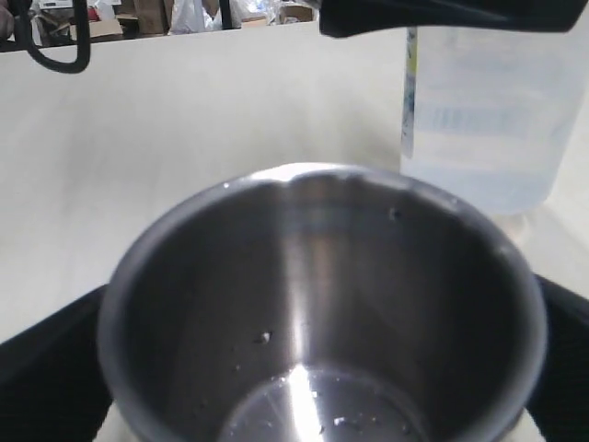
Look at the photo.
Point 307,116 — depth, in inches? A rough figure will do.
That's 13 in.

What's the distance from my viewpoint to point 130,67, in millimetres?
It's about 425 mm away.

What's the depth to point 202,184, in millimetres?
It's roughly 258 mm from the lens.

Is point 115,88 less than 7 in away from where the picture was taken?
No

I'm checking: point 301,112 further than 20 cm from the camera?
Yes

